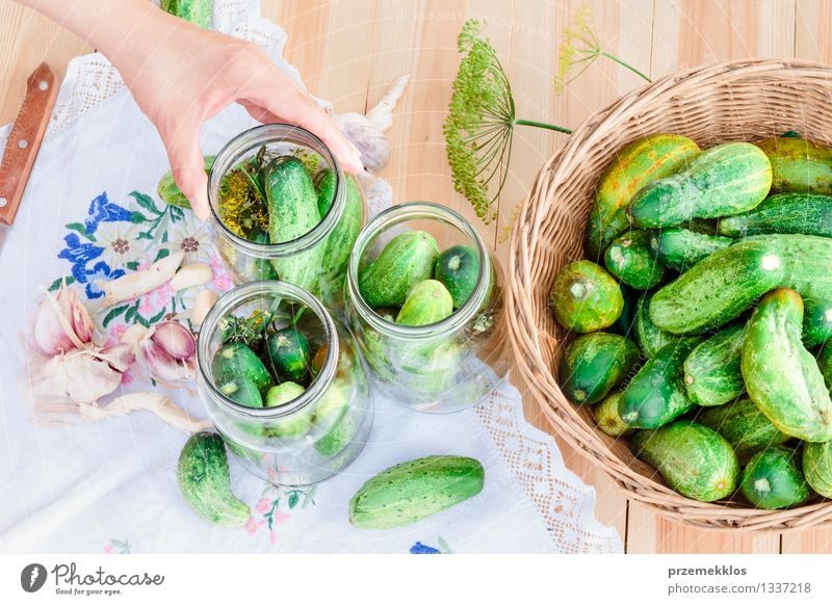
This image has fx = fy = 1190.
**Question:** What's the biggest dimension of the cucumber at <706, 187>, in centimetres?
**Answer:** 9.2

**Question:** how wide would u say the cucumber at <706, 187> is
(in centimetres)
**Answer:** 3.8

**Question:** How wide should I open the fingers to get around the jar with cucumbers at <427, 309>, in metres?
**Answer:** 0.095

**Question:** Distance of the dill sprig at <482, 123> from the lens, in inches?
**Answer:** 32.9

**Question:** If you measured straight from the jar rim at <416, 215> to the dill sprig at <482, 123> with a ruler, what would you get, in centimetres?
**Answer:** 12.5

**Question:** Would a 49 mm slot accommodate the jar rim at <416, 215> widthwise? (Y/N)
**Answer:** N

